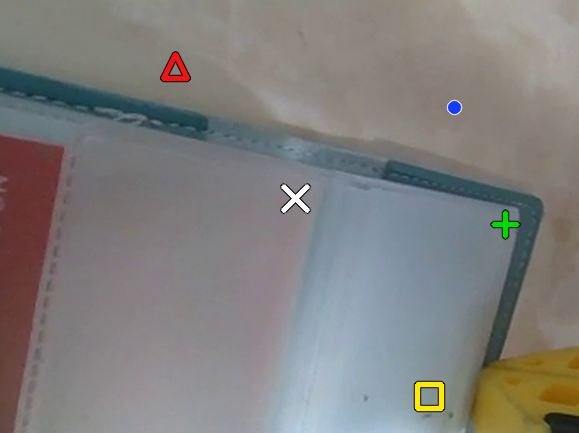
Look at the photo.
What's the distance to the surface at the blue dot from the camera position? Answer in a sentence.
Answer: The distance from the camera to the surface at the blue dot comes out to 6.2 inches.
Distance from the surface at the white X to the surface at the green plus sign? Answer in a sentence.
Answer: The actual distance between the surface at the green plus sign and the surface at the white X is close to 2.6 inches.
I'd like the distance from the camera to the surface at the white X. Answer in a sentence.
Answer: Along the camera's viewing axis, the surface at the white X is 5.2 inches out.
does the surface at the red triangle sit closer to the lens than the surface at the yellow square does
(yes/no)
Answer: yes
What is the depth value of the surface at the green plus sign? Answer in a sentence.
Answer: From the viewpoint of this photo, the surface at the green plus sign is 6.6 inches away.
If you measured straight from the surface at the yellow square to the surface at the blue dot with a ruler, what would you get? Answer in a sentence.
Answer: A straight line from the surface at the yellow square to the surface at the blue dot would be 2.8 inches long.
